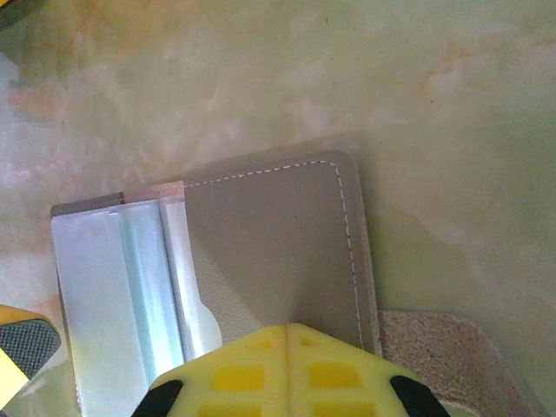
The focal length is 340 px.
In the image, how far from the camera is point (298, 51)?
0.089 m

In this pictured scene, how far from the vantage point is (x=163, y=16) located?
116mm

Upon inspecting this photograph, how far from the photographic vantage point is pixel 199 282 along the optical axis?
11.3 cm

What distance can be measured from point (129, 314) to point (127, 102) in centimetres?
8.1

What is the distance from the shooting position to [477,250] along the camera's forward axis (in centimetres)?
7.1

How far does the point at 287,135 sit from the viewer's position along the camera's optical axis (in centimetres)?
9.4

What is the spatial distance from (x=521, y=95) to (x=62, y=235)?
15.9 cm

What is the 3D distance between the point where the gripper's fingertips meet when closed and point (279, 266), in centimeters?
2.1

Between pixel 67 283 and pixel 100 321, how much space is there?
0.077 feet

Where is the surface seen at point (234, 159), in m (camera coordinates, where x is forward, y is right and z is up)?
(0.105, -0.014, 0.015)

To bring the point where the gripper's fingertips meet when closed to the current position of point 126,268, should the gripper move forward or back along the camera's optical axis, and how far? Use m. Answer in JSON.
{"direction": "forward", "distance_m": 0.029}

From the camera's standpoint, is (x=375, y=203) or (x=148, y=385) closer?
(x=375, y=203)

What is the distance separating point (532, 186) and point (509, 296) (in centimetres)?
2.3

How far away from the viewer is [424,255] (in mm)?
77

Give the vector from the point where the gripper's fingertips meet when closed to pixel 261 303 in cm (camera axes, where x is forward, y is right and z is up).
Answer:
(0.7, -0.7, 0.9)

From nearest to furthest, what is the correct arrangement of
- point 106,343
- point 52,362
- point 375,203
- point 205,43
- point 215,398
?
point 215,398 → point 375,203 → point 205,43 → point 106,343 → point 52,362

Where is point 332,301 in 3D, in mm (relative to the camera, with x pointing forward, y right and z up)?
(87, 13, -24)

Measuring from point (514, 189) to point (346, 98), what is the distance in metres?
0.042

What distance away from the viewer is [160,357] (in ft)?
0.400

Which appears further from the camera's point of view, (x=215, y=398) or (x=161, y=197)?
(x=161, y=197)

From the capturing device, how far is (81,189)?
0.525 feet

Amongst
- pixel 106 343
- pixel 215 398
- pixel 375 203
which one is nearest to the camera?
pixel 215 398

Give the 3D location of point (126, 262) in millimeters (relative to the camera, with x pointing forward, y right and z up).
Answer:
(122, -56, -19)

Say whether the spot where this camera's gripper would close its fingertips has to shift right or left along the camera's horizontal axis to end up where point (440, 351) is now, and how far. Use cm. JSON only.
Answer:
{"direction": "right", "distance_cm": 3.4}

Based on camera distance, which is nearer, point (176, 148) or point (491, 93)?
point (491, 93)

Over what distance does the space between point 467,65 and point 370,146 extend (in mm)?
25

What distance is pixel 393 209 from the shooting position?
8.0 centimetres
